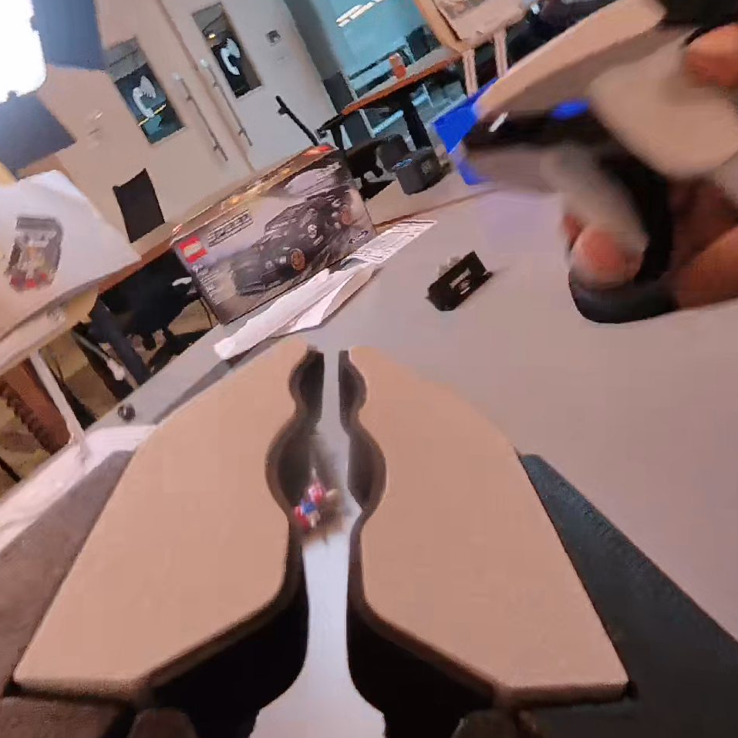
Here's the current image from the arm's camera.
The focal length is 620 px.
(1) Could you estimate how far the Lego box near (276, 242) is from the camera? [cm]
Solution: ~88.2 centimeters
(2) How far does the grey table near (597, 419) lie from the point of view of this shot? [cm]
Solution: ~34.9 centimeters
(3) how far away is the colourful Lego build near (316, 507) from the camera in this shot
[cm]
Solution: ~37.5 centimeters
